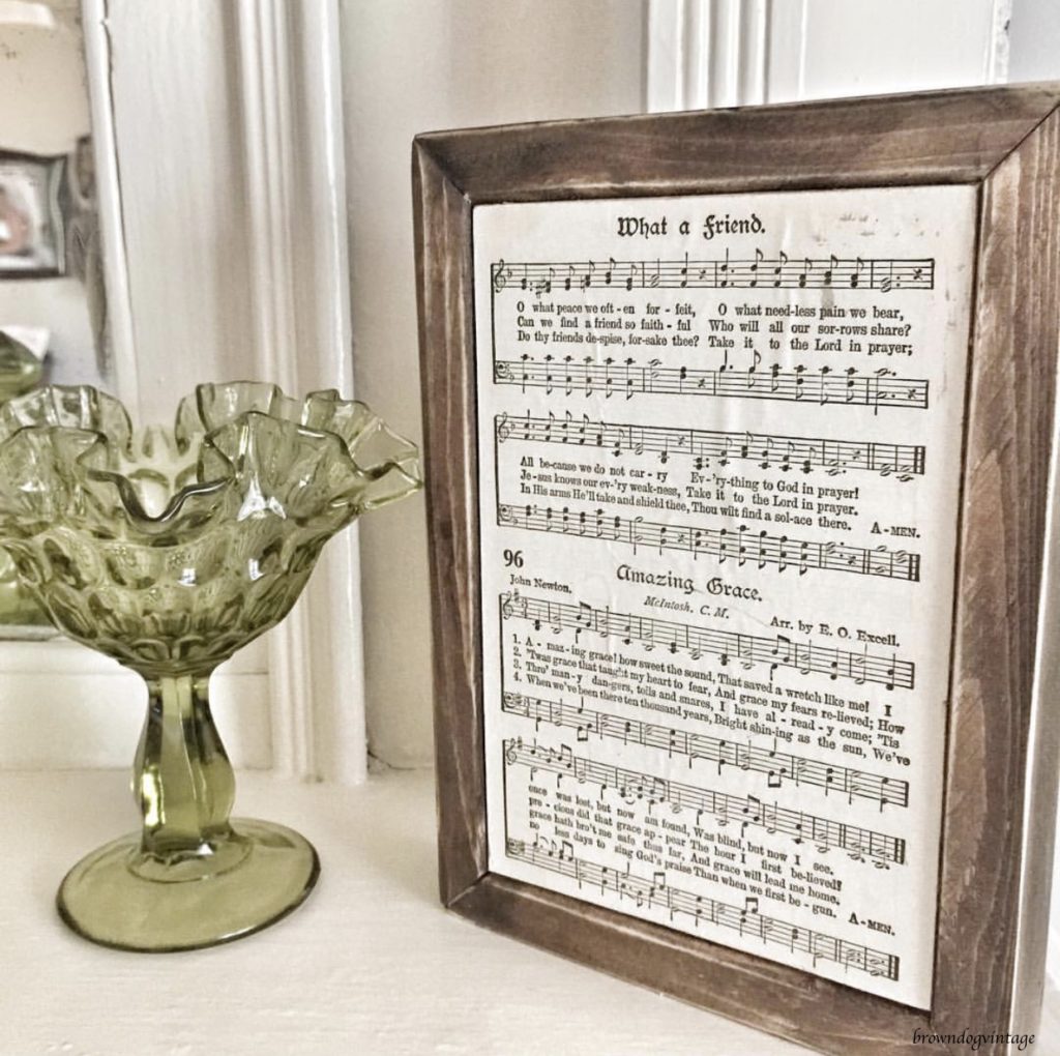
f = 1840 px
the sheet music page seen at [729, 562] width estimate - 12cm.
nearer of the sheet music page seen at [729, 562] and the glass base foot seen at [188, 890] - The sheet music page.
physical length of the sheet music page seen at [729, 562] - 20cm.
